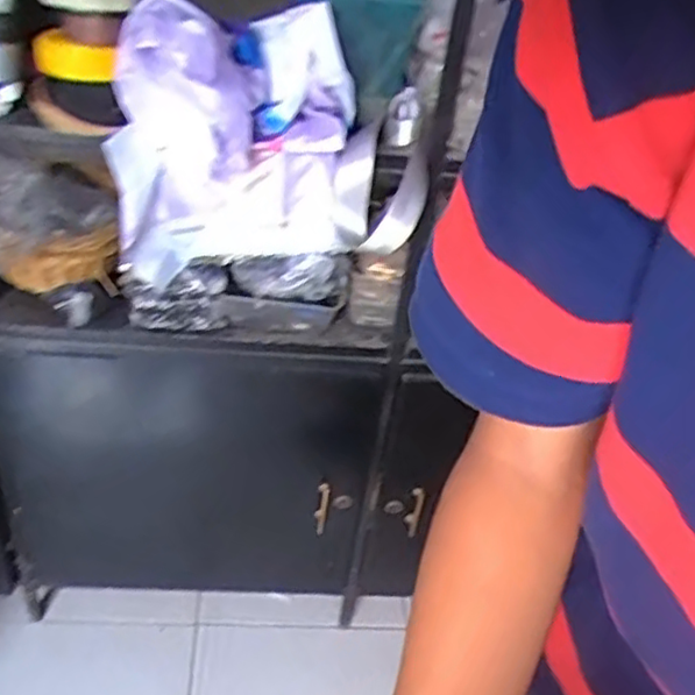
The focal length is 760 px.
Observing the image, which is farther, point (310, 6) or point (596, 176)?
point (310, 6)

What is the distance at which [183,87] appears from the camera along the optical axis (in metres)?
0.827

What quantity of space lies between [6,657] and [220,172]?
945mm

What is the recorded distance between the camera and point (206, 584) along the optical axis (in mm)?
1316

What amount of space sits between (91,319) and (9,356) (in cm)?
12.0

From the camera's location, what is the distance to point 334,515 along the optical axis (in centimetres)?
121.9

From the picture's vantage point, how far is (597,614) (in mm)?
396

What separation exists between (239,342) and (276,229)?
0.652 ft

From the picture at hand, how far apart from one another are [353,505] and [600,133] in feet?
3.357

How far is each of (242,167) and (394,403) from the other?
0.419 m

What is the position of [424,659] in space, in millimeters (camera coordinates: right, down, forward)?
(36, 147, 353)

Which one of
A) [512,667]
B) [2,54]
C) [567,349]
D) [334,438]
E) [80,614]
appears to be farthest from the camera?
[80,614]

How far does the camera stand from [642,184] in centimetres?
23.5

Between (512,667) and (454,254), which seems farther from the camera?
(512,667)

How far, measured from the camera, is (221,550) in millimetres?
1284

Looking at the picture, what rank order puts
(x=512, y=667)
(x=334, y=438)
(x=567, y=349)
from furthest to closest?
(x=334, y=438)
(x=512, y=667)
(x=567, y=349)

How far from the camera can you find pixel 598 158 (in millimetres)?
233

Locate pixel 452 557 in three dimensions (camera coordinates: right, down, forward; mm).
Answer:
(51, 103, 370)

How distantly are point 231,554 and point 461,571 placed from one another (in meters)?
0.989

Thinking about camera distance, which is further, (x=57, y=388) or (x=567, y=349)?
(x=57, y=388)

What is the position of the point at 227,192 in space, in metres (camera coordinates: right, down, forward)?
(-0.138, -0.177, 0.878)

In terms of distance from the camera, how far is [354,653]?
136.5 cm

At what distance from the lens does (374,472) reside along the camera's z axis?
1.170m
